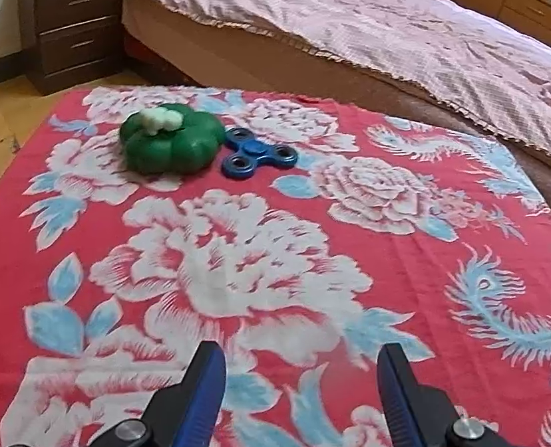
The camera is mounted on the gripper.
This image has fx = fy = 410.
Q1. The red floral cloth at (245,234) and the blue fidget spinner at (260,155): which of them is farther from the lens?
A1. blue fidget spinner

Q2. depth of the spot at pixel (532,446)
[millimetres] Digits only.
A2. 193

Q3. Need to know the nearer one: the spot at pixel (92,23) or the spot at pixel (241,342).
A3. spot at pixel (241,342)

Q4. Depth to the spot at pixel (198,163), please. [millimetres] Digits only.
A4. 329

